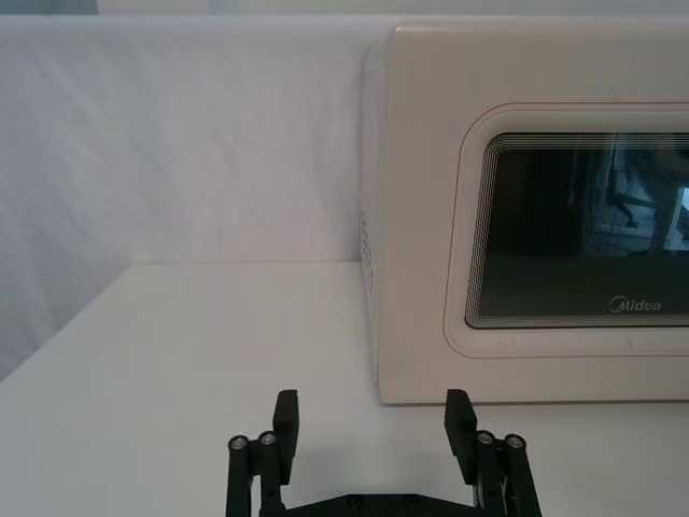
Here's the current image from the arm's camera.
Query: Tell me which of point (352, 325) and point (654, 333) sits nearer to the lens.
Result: Point (654, 333).
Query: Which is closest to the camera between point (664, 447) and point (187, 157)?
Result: Point (664, 447).
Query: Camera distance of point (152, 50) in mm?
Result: ~468 mm.
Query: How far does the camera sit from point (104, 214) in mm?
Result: ~539 mm.
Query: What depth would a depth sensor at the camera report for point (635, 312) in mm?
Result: ~288 mm.
